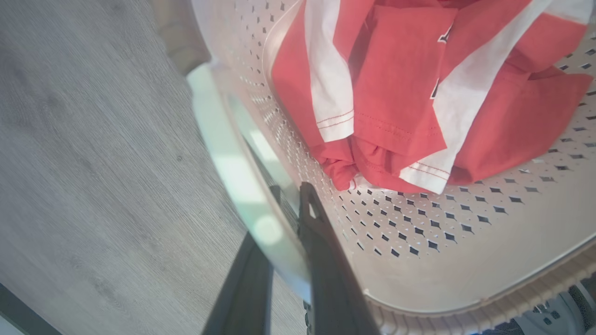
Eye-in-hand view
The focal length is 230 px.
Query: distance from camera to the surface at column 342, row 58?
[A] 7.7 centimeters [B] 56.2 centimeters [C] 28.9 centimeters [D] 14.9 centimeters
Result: D
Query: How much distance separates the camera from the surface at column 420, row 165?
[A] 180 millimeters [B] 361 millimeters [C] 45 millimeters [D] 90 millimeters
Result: A
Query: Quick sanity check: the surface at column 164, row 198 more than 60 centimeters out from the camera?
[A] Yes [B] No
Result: B
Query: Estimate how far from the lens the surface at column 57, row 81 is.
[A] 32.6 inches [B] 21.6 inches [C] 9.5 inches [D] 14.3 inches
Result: D
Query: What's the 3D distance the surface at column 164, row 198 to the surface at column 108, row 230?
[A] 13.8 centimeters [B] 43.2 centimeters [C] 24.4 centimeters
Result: A
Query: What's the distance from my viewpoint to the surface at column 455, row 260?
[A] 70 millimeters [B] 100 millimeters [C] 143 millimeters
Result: C
